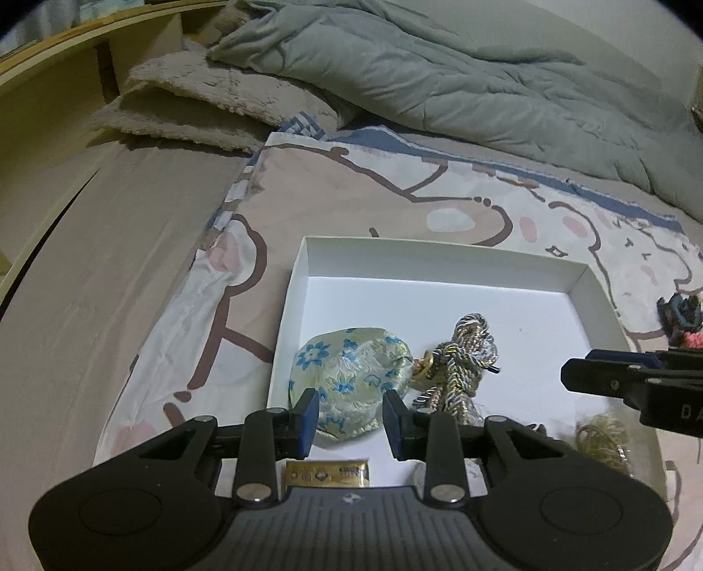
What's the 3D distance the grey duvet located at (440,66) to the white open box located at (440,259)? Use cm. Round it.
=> 54 centimetres.
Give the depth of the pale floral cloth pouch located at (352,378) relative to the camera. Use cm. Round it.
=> 22 centimetres.
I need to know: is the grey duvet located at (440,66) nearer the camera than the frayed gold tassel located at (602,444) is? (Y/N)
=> N.
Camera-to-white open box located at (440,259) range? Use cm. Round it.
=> 30 centimetres.
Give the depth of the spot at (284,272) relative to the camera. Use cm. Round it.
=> 32 centimetres.
